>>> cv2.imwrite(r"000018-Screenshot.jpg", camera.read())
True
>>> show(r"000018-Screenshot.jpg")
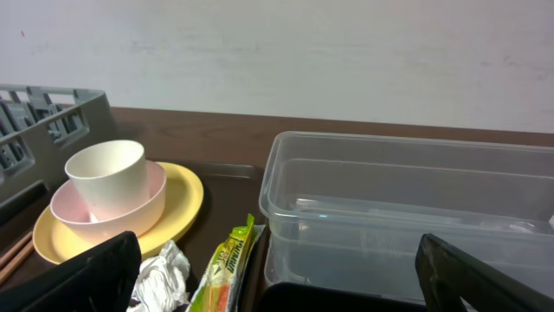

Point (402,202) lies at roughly three hundred forty-eight millimetres from the camera.
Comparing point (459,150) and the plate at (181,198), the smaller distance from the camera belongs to point (459,150).
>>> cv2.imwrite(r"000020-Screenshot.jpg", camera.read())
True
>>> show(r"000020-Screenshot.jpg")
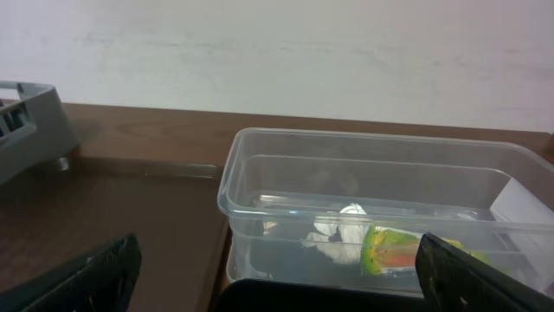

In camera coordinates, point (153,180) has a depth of four hundred millimetres.
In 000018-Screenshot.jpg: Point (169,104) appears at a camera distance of six hundred fifty-three millimetres.
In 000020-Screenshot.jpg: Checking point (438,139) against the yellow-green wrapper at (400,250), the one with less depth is the yellow-green wrapper at (400,250).
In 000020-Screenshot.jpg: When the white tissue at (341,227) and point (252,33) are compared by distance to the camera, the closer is the white tissue at (341,227).
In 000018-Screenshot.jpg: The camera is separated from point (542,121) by five hundred thirty-two millimetres.
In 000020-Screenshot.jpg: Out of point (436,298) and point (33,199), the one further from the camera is point (33,199).
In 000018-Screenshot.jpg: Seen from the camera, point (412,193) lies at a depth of three hundred thirty-six millimetres.
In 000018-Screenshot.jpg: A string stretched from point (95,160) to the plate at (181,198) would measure one hundred nine millimetres.
